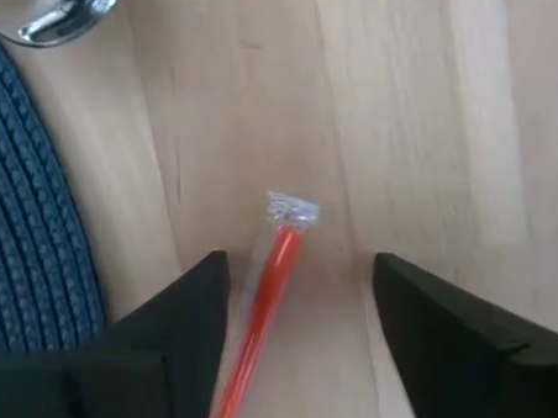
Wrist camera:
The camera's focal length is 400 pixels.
the surface at (472, 45) camera depth (centimeters) = 9.6
the surface at (206, 259) camera depth (centimeters) = 9.4
the surface at (84, 231) camera depth (centimeters) = 9.9
the surface at (374, 345) camera depth (centimeters) = 10.6
the surface at (490, 120) camera depth (centimeters) = 9.9
the surface at (556, 77) camera depth (centimeters) = 9.8
